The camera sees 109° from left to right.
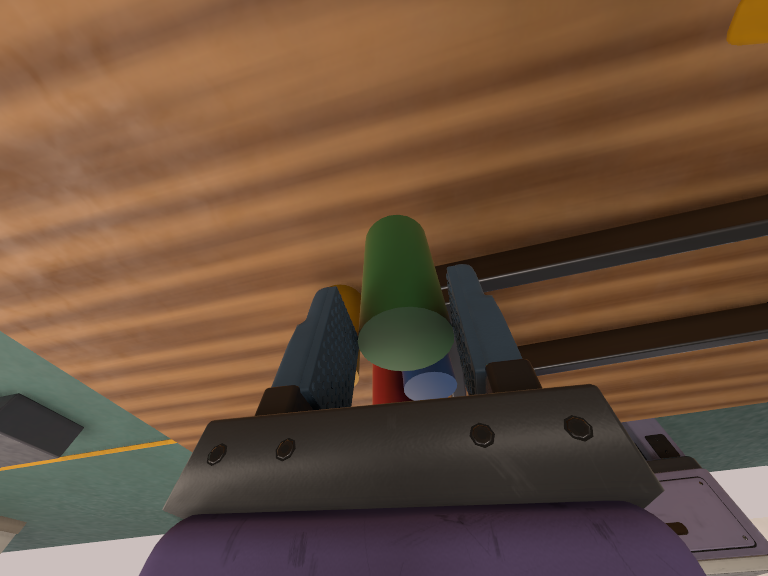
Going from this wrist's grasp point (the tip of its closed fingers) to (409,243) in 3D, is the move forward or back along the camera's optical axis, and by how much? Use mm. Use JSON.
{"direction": "forward", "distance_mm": 38}

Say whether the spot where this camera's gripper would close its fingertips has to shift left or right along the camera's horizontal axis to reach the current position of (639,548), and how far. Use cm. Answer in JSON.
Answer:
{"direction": "right", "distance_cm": 2.9}

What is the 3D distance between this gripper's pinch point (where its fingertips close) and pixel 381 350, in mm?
26

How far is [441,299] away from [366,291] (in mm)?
40

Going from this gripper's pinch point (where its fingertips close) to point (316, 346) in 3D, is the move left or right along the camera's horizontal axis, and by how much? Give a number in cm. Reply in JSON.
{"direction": "left", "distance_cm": 3.0}

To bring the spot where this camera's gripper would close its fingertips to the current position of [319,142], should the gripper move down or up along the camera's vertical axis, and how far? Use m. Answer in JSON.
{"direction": "up", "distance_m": 0.123}

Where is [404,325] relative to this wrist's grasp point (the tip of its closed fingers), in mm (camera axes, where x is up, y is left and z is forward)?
(-8, -3, -1)

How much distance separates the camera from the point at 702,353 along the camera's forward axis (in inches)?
15.49

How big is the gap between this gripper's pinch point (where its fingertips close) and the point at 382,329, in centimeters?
1.3

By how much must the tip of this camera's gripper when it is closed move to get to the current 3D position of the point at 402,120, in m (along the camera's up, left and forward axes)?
(0.135, -0.007, 0.077)

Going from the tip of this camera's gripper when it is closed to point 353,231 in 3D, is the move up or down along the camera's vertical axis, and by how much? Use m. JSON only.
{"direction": "up", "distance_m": 0.063}

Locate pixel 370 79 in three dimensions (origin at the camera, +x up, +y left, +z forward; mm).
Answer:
(145, 9, 192)

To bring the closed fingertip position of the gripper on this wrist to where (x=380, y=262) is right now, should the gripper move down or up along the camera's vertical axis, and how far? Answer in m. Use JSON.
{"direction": "up", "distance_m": 0.024}

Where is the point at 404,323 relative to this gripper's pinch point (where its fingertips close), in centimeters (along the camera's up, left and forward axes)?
(-0.7, -0.3, -0.2)

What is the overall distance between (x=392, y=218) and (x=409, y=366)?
0.104m

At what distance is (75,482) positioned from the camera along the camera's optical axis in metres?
2.501

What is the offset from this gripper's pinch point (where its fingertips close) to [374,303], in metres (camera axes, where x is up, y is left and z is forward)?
(0.002, 0.011, 0.002)

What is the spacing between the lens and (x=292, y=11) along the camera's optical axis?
17.0 cm

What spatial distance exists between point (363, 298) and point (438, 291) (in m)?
0.040

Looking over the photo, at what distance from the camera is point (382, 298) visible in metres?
0.132
